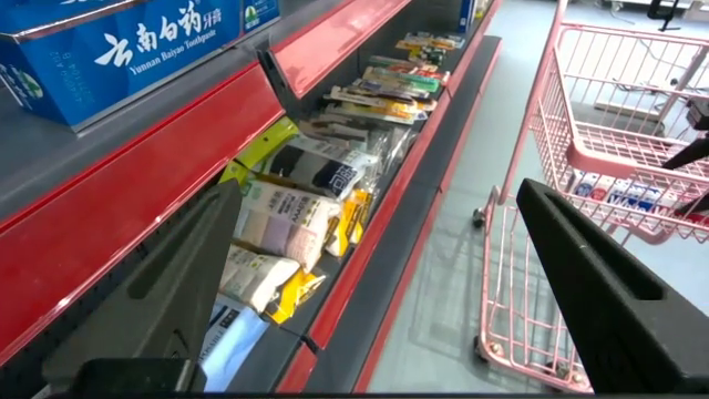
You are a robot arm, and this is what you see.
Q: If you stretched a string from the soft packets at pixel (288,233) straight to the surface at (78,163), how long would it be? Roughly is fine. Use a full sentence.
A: In the real scene, the soft packets at pixel (288,233) and the surface at (78,163) are separated by 45 cm, point to point.
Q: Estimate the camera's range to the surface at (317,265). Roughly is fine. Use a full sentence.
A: Measured from the camera, the surface at (317,265) is 62 cm away.
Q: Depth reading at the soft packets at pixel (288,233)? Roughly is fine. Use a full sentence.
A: The soft packets at pixel (288,233) is at a depth of 61 cm.
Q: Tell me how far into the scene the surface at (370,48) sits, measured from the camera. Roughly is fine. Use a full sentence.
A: The distance from the camera to the surface at (370,48) is 120 cm.
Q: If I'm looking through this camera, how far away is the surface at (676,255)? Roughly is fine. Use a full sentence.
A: The depth of the surface at (676,255) is 131 cm.
